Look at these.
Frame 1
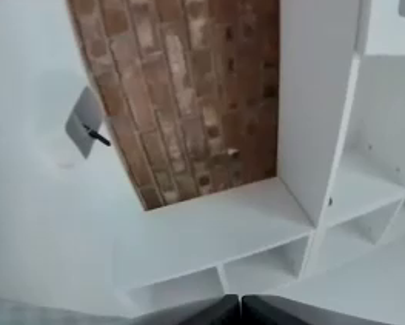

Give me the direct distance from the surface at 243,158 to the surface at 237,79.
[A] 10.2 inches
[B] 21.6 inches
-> A
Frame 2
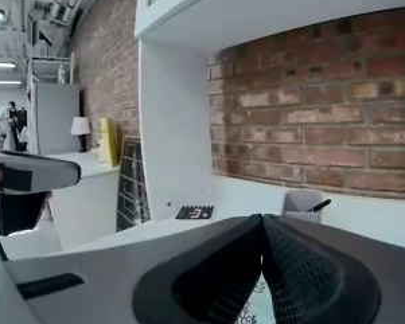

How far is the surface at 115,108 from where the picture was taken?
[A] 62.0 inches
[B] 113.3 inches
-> A
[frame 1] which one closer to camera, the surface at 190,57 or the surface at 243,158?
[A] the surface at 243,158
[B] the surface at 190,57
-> B
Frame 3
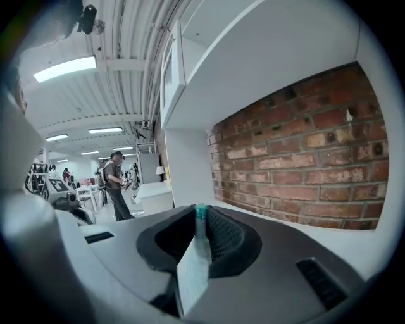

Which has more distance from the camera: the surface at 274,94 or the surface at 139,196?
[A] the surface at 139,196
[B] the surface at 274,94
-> A
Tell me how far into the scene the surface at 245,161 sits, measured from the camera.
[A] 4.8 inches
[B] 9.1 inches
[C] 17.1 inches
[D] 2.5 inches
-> C
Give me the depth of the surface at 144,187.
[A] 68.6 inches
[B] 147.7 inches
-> A
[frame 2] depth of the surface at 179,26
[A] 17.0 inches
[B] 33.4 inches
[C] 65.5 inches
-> A
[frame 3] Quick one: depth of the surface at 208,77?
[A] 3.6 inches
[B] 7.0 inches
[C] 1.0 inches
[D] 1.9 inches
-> B
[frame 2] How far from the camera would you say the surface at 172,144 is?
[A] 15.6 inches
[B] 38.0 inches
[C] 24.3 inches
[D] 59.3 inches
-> C
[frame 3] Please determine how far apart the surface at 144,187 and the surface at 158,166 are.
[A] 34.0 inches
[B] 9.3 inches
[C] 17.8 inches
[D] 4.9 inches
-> A
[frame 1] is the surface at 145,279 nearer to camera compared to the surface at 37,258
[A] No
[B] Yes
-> A
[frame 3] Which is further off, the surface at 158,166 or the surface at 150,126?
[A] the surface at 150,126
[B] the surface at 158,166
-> A
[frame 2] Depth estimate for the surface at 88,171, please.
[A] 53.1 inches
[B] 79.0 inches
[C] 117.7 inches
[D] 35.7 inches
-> A
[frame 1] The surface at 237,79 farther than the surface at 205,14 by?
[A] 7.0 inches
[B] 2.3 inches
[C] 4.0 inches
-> C
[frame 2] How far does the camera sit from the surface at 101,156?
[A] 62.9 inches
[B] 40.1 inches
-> A
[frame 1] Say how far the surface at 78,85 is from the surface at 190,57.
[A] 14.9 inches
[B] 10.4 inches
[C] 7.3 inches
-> B
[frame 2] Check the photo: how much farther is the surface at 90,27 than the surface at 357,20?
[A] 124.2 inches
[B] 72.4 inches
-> B
